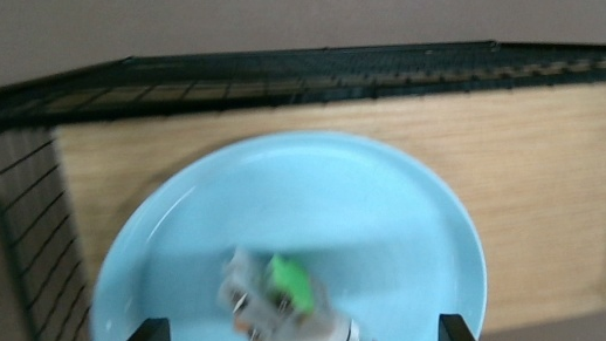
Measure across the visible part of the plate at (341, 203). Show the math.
Actual span ≈ 17.9 cm
Opposite edges: (97, 281), (486, 281)
Span in the image = 486 - 97 = 389 px
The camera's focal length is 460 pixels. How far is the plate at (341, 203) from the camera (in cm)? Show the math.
Depth = focal length · actual span / span in the image = 460 · 17.9 / 389 = 21.2 cm
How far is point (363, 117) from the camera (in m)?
0.209
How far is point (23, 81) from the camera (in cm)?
32.4
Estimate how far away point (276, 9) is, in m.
0.344
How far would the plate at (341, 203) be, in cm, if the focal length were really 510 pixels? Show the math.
Depth = focal length · actual span / span in the image = 510 · 17.9 / 389 = 23.5 cm
